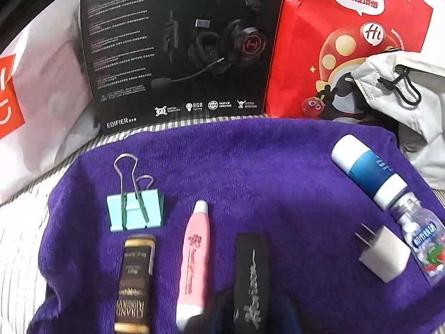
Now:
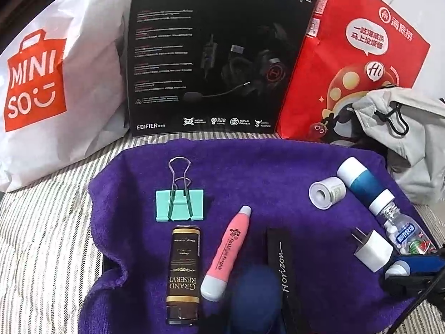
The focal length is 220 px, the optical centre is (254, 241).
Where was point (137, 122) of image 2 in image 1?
[107, 120]
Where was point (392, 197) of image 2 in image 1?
[404, 184]
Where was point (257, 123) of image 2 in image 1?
[240, 104]
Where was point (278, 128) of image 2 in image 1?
[266, 107]
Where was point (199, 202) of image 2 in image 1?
[155, 205]
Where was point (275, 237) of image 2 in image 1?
[246, 246]
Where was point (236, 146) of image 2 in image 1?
[204, 132]
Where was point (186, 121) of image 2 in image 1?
[158, 111]
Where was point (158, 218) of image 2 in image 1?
[113, 228]
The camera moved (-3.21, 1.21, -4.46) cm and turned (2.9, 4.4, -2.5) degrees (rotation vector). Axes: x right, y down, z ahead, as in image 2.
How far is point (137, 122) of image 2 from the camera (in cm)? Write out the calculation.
In image 1: (107, 120)
Lens distortion: too large to triangulate
Depth ≈ 22.7 cm
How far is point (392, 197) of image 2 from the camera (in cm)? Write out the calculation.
In image 1: (404, 184)
Lens distortion: too large to triangulate
Depth ≈ 21.9 cm
